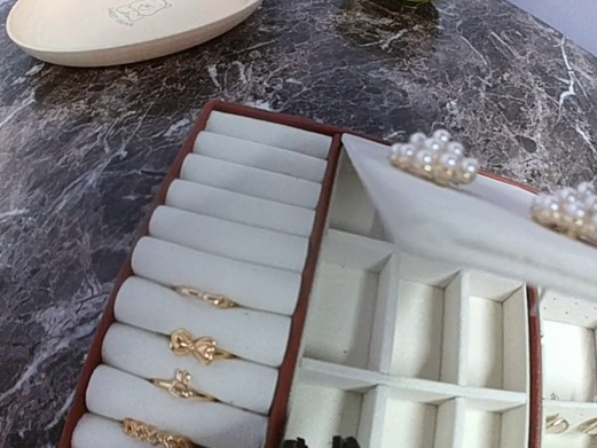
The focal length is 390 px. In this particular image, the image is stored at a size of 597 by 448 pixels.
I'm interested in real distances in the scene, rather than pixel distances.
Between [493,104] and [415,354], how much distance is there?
0.192m

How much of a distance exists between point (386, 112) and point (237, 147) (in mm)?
101

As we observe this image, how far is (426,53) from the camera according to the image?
26.6 centimetres

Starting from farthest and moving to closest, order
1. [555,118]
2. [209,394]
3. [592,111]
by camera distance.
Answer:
[592,111] → [555,118] → [209,394]

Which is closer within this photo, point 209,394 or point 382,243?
point 209,394

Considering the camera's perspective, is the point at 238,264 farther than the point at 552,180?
No

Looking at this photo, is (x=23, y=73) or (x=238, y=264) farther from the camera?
(x=23, y=73)

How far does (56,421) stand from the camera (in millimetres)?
111

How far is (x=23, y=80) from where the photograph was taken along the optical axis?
0.675 ft

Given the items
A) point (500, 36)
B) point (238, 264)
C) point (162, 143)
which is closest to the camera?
point (238, 264)

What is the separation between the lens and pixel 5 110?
0.190 metres

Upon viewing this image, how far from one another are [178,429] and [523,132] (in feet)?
0.845

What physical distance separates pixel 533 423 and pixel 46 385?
178mm

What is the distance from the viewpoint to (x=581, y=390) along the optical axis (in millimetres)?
133

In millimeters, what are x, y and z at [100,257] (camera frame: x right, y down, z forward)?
(-82, 13, 148)

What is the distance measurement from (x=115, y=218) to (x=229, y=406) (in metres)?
0.098

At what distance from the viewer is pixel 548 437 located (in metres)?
0.121

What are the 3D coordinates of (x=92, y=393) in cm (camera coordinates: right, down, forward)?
(-6.3, 5.0, 10.0)

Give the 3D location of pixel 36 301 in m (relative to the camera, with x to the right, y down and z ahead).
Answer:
(-0.107, 0.030, 0.134)

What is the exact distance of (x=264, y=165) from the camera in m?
0.156

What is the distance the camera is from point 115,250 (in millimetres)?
151

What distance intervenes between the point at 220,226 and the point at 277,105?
0.326 ft

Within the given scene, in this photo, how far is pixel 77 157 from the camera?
6.90 inches
